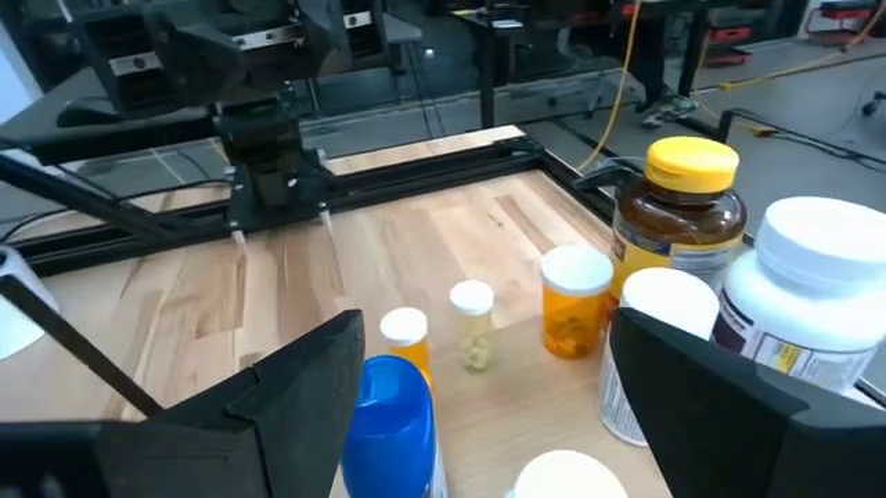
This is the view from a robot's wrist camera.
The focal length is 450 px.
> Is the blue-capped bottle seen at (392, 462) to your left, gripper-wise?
yes
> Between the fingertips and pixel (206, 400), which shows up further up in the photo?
In the photo, the fingertips appear further up.
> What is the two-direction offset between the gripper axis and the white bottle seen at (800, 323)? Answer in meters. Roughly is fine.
The gripper should go 0.14 m right and 0.04 m down.
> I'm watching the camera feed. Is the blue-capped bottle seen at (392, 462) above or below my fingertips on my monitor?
In the photo, the blue-capped bottle seen at (392, 462) is below the fingertips.
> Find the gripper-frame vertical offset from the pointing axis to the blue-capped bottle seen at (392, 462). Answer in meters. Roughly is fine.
You'd move 0.08 m down.
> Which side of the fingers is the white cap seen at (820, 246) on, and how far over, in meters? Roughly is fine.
Looks like 0.14 m right.
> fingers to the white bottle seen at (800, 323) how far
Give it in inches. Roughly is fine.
It's 7 in.
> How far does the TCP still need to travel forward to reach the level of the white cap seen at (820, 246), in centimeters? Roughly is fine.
Something like 8 cm.
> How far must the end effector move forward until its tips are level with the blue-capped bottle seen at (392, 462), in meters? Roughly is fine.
0.03 m along the approach axis.
